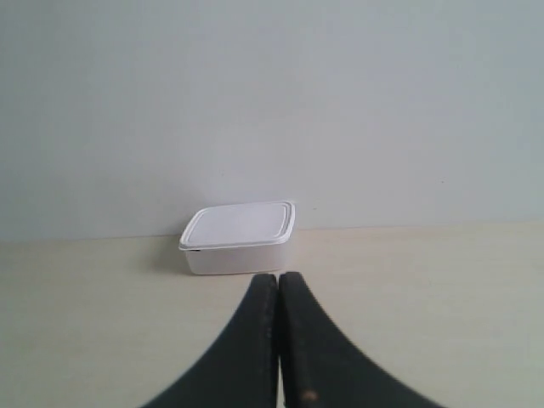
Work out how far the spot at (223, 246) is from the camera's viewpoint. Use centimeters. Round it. approximately 65 centimeters
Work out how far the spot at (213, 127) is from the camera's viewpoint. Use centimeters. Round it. approximately 70 centimeters
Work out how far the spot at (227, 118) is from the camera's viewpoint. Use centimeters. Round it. approximately 69 centimeters
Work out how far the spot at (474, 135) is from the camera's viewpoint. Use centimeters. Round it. approximately 63 centimeters
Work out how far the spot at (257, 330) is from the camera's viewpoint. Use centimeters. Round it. approximately 9 centimeters
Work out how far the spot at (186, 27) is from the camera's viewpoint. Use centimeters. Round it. approximately 63 centimeters
